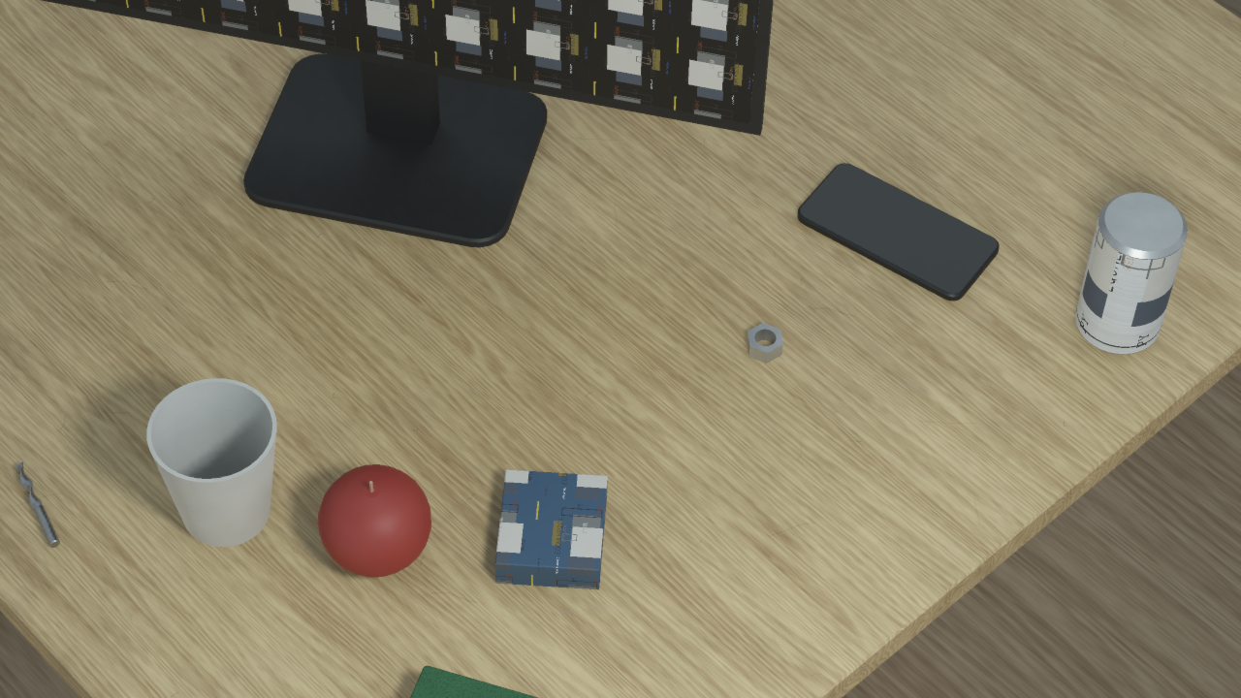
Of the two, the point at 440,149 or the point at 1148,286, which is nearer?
the point at 1148,286

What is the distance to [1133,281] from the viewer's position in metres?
1.960

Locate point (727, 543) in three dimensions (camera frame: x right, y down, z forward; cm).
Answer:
(7.8, 14.2, 191.9)

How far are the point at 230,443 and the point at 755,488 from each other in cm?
38.7

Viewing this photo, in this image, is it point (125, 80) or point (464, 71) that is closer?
point (464, 71)

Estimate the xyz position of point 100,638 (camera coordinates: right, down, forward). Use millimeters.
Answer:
(-367, 204, 1861)

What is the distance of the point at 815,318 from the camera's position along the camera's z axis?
2051 millimetres

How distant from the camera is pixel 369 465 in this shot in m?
1.879

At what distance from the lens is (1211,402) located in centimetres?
304.0

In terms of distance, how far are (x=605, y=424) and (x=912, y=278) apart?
0.916 ft

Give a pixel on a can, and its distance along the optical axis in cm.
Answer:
(1130, 272), 195.4 cm

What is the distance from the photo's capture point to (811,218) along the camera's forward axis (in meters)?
2.104

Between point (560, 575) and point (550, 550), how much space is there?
0.019m

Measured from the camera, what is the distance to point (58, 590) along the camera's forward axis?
1.885 m

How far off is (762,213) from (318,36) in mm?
380

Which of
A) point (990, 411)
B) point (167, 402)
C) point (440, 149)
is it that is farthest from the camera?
point (440, 149)

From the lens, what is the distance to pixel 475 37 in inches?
79.46

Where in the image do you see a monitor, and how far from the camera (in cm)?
[461,133], 215.2 cm

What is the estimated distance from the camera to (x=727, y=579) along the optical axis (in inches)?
74.81
